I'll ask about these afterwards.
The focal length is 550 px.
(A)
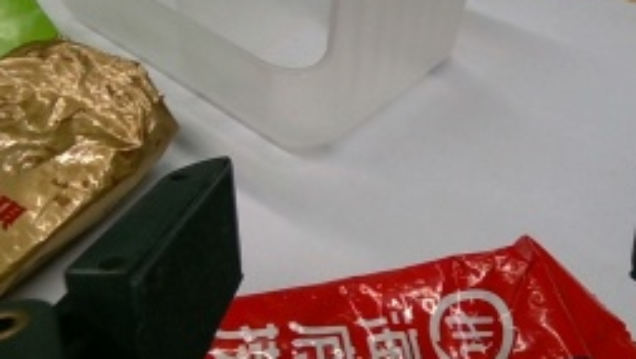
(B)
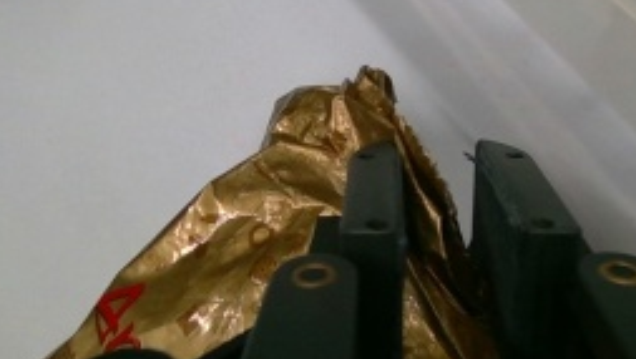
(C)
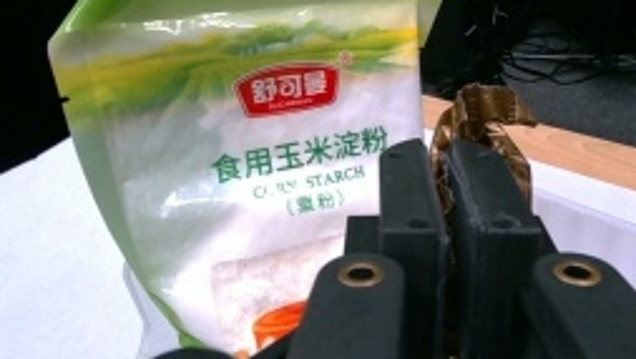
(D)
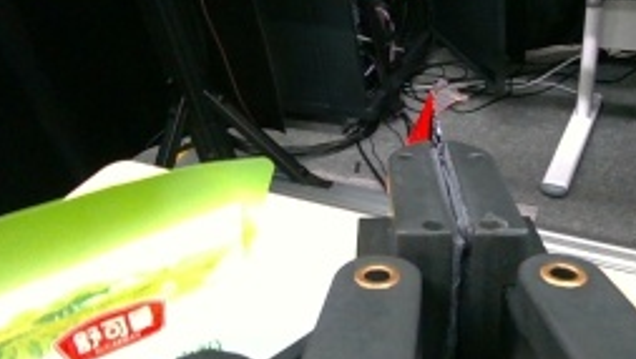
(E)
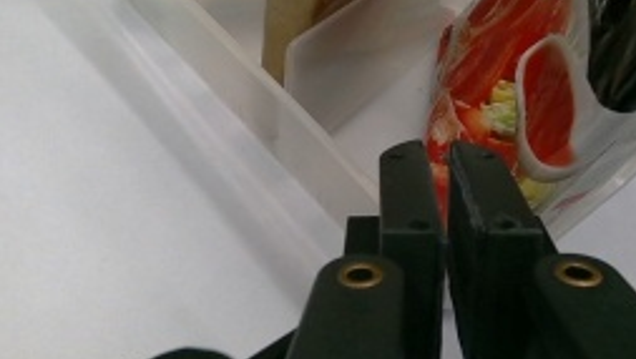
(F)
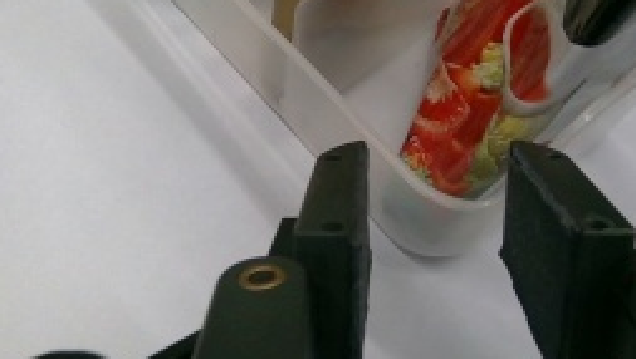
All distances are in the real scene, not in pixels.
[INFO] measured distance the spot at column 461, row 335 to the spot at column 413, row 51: 0.135 metres
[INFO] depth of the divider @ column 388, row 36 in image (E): 0.213 metres
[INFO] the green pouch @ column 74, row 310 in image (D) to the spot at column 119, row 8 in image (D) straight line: 1.310 metres
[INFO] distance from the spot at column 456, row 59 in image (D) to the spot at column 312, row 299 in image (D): 1.795 metres
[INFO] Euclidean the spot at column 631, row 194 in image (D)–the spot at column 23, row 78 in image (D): 1.461 metres
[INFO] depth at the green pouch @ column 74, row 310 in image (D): 0.224 metres
